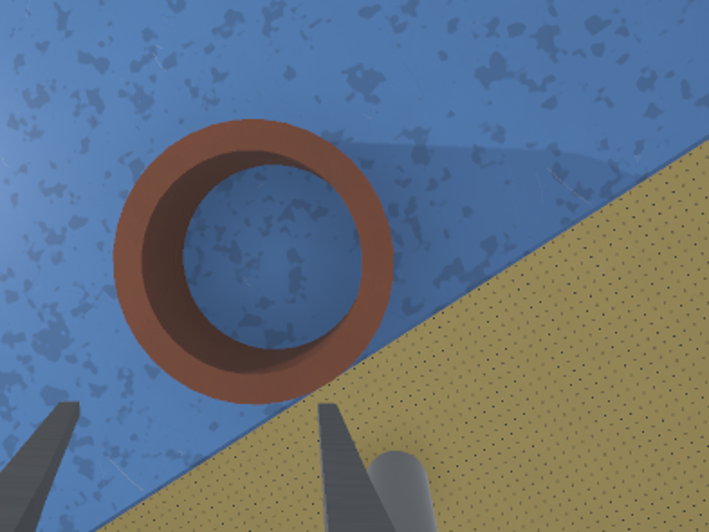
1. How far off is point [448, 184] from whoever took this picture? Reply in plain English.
26.0 centimetres.
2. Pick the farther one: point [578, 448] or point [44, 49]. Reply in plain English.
Point [578, 448] is the more distant one.
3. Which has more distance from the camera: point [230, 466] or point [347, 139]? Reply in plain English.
The farther one is point [230, 466].
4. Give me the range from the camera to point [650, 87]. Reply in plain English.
Roughly 25.5 centimetres from the viewpoint.
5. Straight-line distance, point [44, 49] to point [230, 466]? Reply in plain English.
I get 81.6 centimetres.
